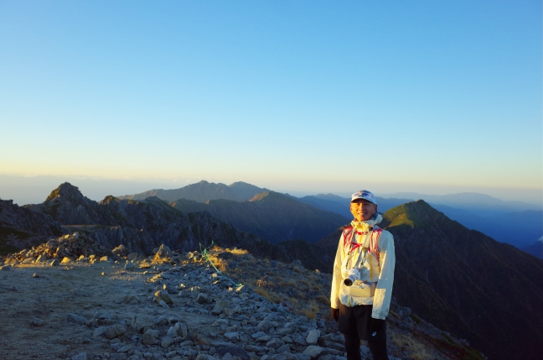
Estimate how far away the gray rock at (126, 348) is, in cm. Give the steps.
Edge pixels: (117, 352), (133, 345)
True span ≈ 35.5 cm
Span in the image = √((133 - 117)² + (352 - 345)²) = 17 px
Focal length ≈ 330 px
Depth = focal length × true span / span in the image = 330 × 35.5 / 17 = 689.1 cm
